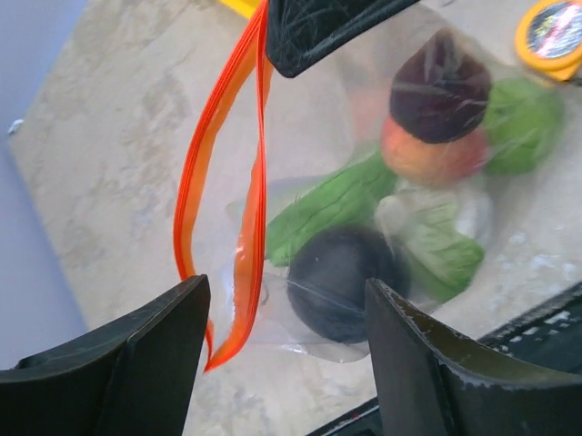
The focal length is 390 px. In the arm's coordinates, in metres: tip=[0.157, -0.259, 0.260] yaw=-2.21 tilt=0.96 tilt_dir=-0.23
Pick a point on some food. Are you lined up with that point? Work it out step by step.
Food: pixel (524, 113)
Going straight down, the gripper lands at: (431, 249)
Offset right in the picture ≈ 0.078 m
Offset up in the picture ≈ 0.110 m
Picture right, in the arm's axes = (cos(yaw), sin(yaw)) = (cos(-2.21), sin(-2.21)) = (-0.597, -0.803)
Picture up, in the arm's axes = (-sin(yaw), cos(yaw)) = (0.803, -0.597)
Move = offset right · picture right + offset up · picture up = 0.078 · (-0.597, -0.803) + 0.110 · (0.803, -0.597) = (0.042, -0.128) m
Target = tip + move = (0.157, -0.259) + (0.042, -0.128) = (0.199, -0.387) m
Distance to move = √(0.042² + (-0.128)²) = 0.135 m
Lined up (within 0.02 m)? 0.135 ≥ 0.02, so no
